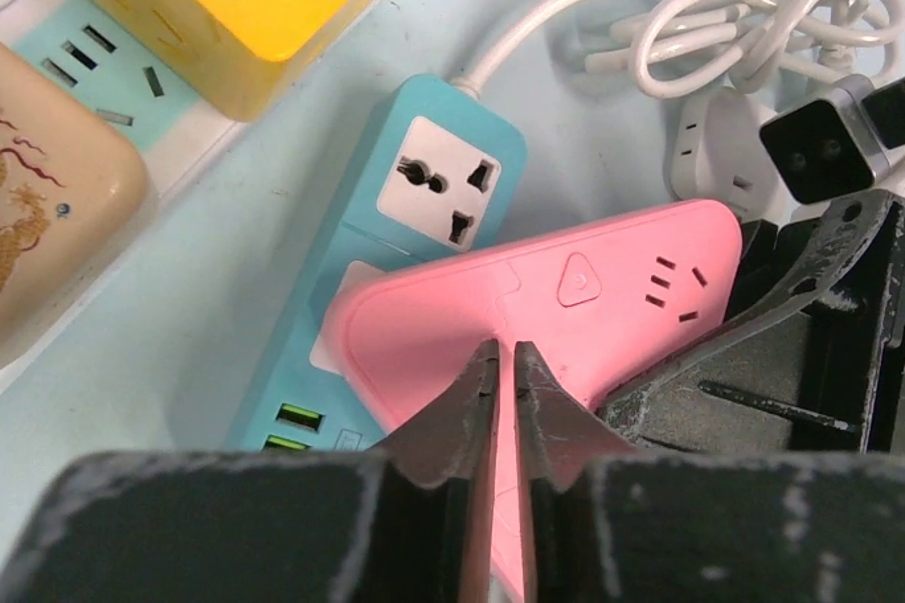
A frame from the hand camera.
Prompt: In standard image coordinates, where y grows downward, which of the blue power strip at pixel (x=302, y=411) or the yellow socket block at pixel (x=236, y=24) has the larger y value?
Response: the blue power strip

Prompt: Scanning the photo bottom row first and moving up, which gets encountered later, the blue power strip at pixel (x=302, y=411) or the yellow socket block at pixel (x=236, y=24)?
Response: the yellow socket block

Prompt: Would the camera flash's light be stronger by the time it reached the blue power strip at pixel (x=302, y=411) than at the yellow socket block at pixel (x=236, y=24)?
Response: no

